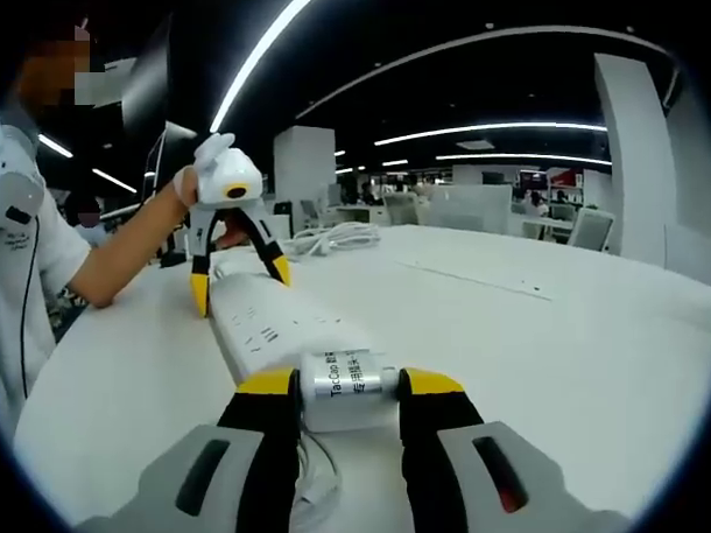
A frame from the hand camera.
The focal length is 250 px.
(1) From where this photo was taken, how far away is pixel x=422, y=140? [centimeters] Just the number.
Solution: 462.2
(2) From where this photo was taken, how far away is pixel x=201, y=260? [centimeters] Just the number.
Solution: 24.0
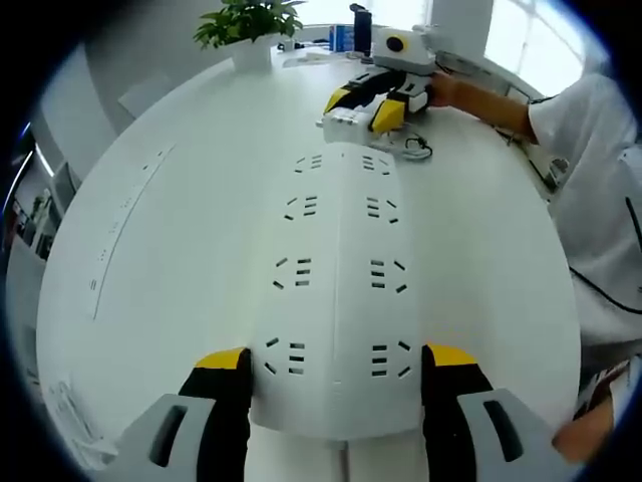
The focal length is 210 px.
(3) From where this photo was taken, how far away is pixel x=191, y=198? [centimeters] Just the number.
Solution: 18.5
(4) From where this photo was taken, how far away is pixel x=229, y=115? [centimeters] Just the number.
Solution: 27.8
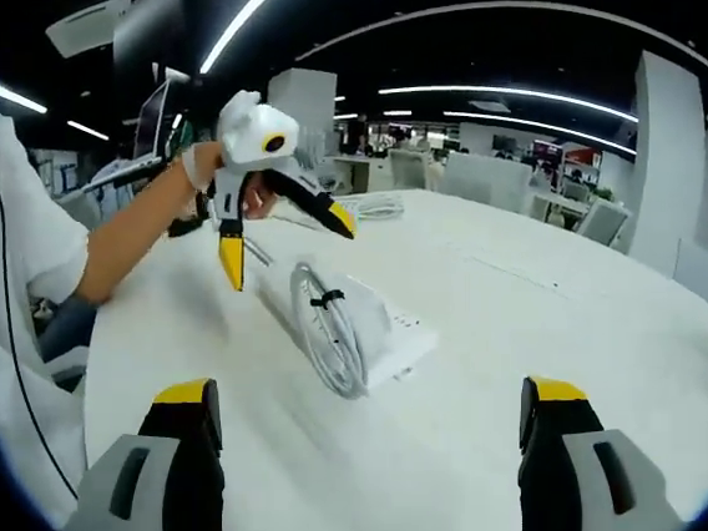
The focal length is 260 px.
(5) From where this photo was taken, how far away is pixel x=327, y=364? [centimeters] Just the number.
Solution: 21.2
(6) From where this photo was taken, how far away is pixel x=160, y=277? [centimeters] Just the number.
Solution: 33.5
